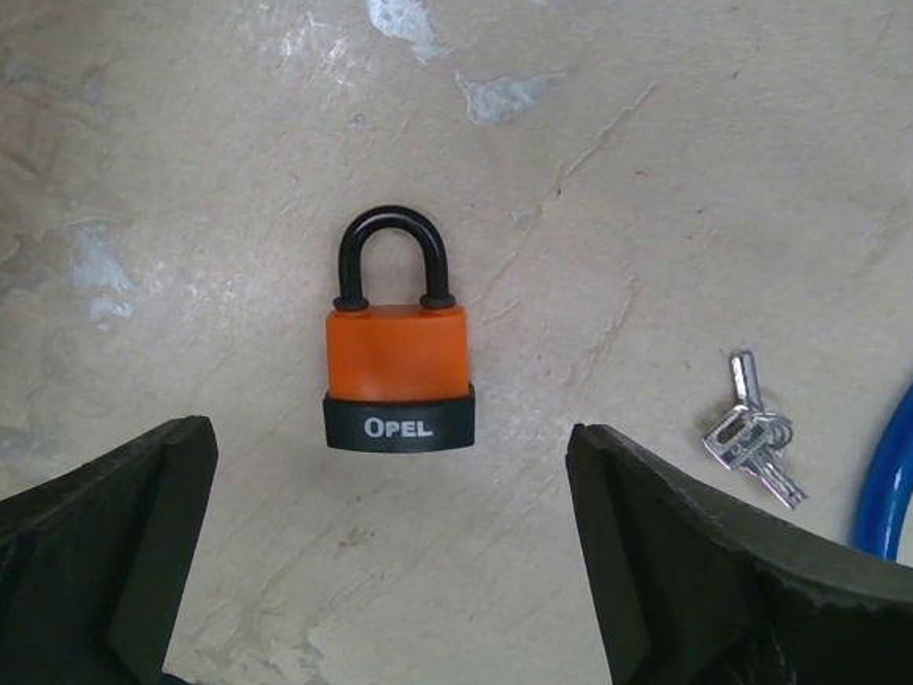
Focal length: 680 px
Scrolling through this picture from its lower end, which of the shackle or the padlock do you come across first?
the padlock
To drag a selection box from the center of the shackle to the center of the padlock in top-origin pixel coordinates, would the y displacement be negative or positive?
positive
